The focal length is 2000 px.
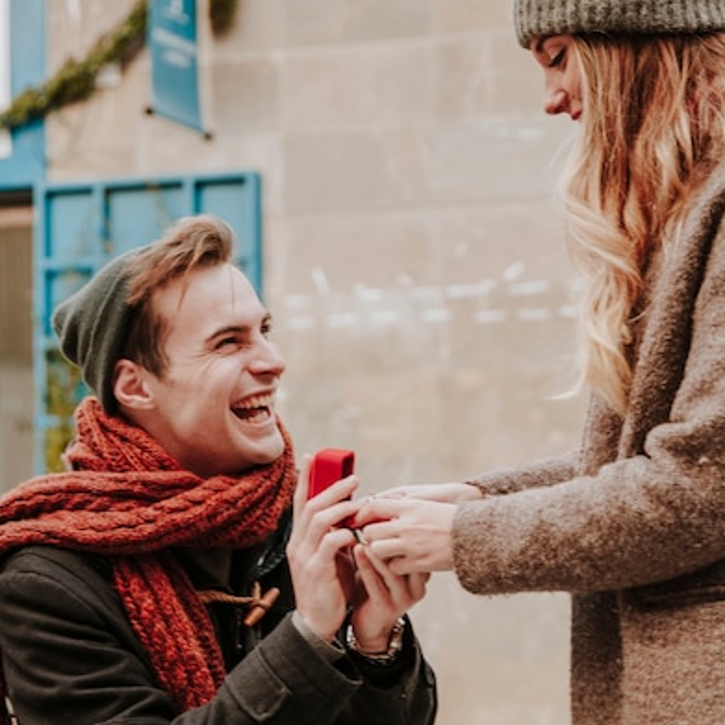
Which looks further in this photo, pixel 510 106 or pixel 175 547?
pixel 510 106

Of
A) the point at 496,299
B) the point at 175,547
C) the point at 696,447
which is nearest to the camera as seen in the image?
the point at 696,447

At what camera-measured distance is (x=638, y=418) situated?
7.10 feet

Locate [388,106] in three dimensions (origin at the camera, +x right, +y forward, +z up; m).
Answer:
(0.11, 8.06, 1.04)

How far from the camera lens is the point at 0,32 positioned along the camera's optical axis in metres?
8.57

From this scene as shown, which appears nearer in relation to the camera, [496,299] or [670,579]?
[670,579]

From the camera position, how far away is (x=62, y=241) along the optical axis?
8.44m

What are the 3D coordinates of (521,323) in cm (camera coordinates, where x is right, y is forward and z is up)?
(63, 783, 15)

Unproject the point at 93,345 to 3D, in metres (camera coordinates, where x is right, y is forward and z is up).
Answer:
(-0.38, 2.86, 0.02)

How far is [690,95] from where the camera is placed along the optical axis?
2248 mm

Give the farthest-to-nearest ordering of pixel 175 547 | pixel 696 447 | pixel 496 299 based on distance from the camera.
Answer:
1. pixel 496 299
2. pixel 175 547
3. pixel 696 447

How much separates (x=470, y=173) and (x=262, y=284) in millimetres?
981

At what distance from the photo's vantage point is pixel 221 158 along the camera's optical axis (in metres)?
8.25

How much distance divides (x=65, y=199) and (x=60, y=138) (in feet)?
0.87

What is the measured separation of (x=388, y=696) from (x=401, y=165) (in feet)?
17.9

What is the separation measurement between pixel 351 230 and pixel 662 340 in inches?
235

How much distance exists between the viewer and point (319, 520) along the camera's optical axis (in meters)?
2.44

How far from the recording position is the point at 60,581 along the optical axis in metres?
2.56

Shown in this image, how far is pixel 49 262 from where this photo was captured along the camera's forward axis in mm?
8443

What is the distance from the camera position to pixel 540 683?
25.6ft

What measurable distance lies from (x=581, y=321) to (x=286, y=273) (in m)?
5.93

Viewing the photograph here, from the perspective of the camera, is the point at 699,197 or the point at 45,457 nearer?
the point at 699,197

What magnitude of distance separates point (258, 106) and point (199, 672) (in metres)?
5.83
